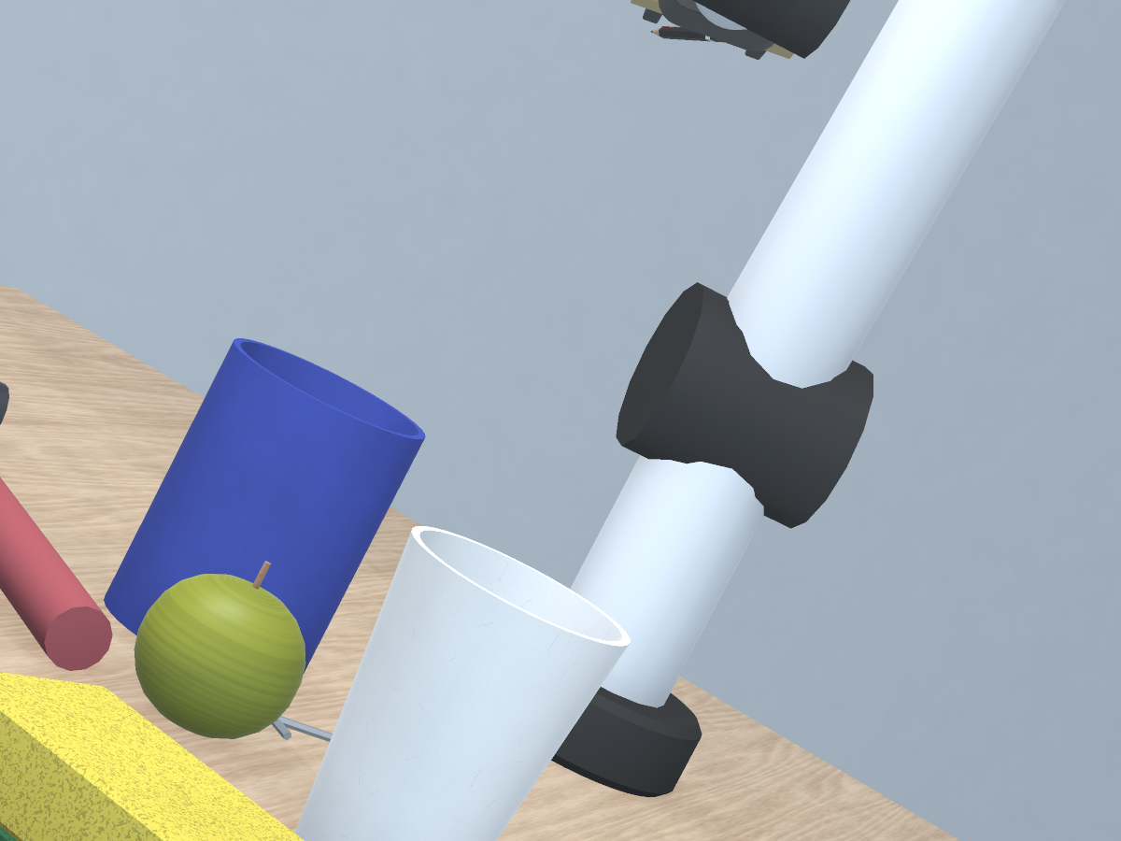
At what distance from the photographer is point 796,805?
1544 mm

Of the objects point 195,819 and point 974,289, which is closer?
point 195,819

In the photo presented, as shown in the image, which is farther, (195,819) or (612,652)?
(612,652)

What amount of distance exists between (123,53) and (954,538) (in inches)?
72.52

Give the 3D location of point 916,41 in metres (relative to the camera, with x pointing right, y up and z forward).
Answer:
(0.147, 0.156, 1.335)

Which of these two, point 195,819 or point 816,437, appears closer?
point 195,819

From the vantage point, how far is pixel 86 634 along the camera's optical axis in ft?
3.758

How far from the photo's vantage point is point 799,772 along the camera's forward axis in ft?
5.321

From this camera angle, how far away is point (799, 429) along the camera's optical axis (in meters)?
1.375

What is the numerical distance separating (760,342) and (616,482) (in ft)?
13.547

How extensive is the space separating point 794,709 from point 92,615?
4.734m

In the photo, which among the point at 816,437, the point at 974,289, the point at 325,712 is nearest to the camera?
the point at 325,712

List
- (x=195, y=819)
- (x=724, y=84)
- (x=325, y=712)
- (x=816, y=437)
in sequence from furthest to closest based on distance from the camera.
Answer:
1. (x=724, y=84)
2. (x=816, y=437)
3. (x=325, y=712)
4. (x=195, y=819)

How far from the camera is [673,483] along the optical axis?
1.389 m

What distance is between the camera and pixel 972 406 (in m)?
5.758

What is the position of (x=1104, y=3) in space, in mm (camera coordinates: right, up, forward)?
(940, 720, 5584)

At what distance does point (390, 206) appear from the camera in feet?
16.889

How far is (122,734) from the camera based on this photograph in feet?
3.201

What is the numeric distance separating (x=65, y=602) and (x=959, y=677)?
4.911 m

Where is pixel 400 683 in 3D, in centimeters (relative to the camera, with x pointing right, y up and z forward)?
(-5.2, -8.5, 104.5)

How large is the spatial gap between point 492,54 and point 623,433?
3775mm

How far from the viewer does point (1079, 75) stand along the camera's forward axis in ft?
18.415

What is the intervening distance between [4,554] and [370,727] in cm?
20.8
